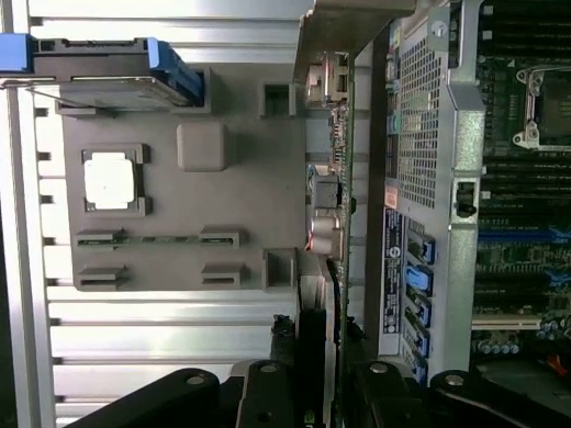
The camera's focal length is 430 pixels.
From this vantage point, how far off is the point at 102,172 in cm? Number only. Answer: 38.1
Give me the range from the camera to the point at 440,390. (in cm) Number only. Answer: 9.7
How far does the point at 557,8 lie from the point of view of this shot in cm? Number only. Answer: 36.3
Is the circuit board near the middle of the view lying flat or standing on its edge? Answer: Standing on its edge
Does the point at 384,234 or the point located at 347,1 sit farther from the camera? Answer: point at 384,234
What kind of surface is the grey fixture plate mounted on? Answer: Slotted silver metal rails
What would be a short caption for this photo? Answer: Robot gripper holding a circuit card beside a computer chassis
